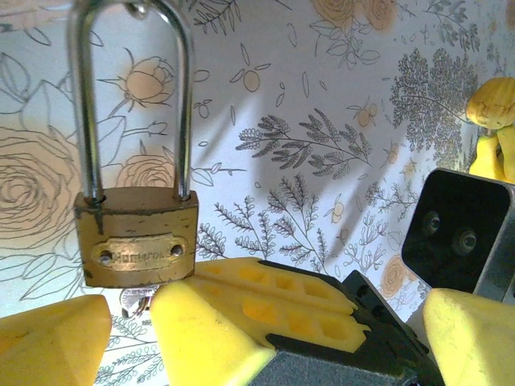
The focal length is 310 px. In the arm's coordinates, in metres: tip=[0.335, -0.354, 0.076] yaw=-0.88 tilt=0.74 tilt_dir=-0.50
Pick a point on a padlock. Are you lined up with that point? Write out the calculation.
Padlock: at (137, 231)
Spot straight below the gripper: (266, 308)
Offset right in the image ≈ -0.031 m
Offset up in the image ≈ 0.028 m
Image right, in the arm's axes = (cos(yaw), sin(yaw)) = (cos(-0.88), sin(-0.88)) = (0.637, -0.771)
Image up, in the arm's axes = (-sin(yaw), cos(yaw)) = (0.771, 0.637)
Move = offset right * image right + offset up * image up = -0.031 * (0.637, -0.771) + 0.028 * (0.771, 0.637) = (0.002, 0.042) m
Target = tip + move = (0.335, -0.354) + (0.002, 0.042) = (0.337, -0.312) m
Distance to move = sqrt(0.002^2 + 0.042^2) = 0.042 m
Lined up (within 0.02 m)? 0.042 >= 0.02, so no
